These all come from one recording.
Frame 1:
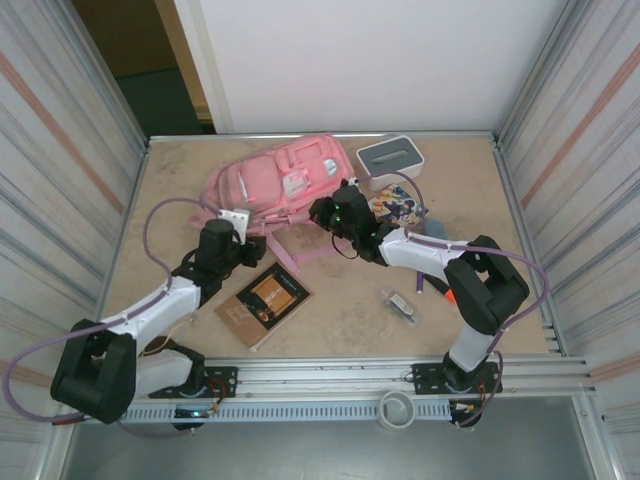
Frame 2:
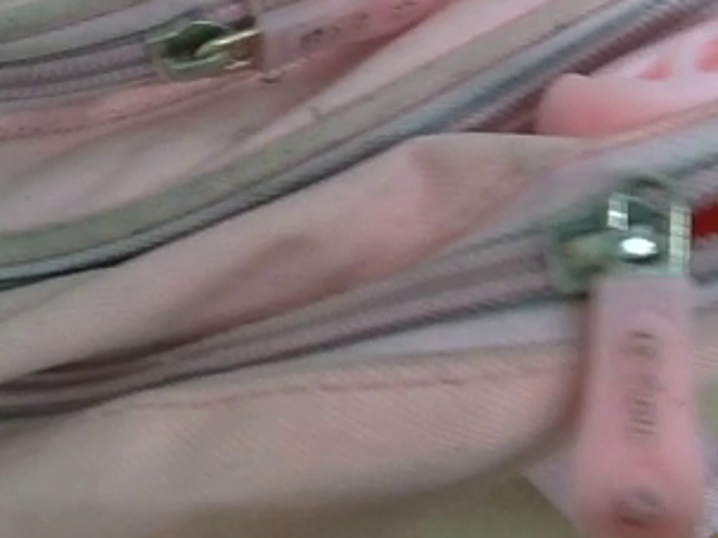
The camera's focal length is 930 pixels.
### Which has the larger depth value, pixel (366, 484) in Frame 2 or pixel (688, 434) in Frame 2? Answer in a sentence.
Given pixel (366, 484) in Frame 2 and pixel (688, 434) in Frame 2, the farther one from the lens is pixel (366, 484) in Frame 2.

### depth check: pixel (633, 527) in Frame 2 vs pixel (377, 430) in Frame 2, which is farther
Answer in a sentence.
As for pixel (633, 527) in Frame 2 and pixel (377, 430) in Frame 2, the farther away is pixel (377, 430) in Frame 2.

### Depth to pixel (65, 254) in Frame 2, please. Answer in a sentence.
By my estimate, pixel (65, 254) in Frame 2 is 13.1 centimeters from the camera.

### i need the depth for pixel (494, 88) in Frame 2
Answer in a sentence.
From the lens, pixel (494, 88) in Frame 2 is about 12.9 centimeters away.

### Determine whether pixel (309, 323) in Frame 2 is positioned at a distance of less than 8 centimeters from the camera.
nope

